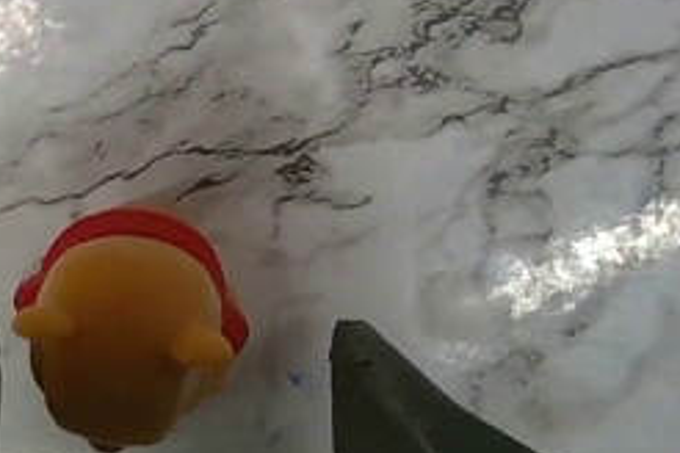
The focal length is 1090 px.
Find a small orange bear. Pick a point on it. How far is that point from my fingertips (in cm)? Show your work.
Where the fingertips would meet: pixel (162, 354), depth ≈ 14.9 cm
Small orange bear: pixel (128, 313), depth ≈ 12.6 cm
Forward = object depth - fingertip depth = 12.6 - 14.9 = -2.3 cm
Right of the fingertips ≈ -0.3 cm
Down from the fingertips ≈ -0.8 cm
Total distance = √(forward² + right² + down²) = √((-2.3)² + (-0.3)² + (-0.8)²) = 2.5 cm
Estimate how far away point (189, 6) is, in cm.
16.2
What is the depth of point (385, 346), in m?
0.135
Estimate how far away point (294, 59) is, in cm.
16.3
